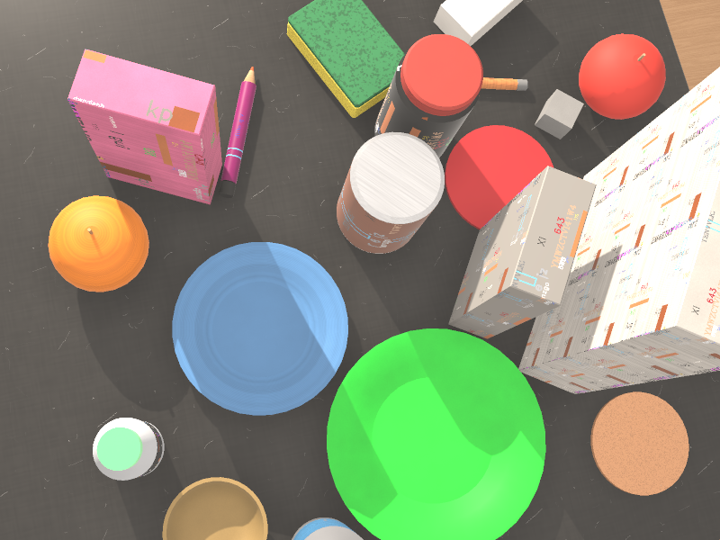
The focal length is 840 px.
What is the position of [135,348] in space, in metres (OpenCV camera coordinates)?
(-0.187, 0.065, 0.701)

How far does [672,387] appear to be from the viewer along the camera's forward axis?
75.4 cm

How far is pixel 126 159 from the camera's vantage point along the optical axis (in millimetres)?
664

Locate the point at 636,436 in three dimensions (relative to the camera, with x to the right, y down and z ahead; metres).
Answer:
(0.242, 0.146, 0.737)

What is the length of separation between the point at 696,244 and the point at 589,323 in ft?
0.446

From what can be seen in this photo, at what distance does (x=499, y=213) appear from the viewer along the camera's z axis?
27.48 inches

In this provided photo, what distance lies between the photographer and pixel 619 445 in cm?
73.3

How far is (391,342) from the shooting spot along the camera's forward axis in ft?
2.321

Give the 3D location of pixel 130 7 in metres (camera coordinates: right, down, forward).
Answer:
(-0.207, -0.237, 0.762)

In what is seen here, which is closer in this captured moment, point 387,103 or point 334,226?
point 387,103

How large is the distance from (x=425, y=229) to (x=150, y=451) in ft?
0.997

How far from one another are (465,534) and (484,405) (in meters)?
0.108

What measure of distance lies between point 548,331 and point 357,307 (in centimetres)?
16.3

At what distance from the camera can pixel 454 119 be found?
0.652 m

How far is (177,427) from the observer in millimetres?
692

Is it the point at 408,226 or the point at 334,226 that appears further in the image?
the point at 334,226

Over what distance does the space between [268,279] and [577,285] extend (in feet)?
0.841

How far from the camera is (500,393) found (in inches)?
28.38

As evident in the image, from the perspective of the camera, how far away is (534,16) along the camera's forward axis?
0.813 m

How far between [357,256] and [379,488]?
19.9 centimetres
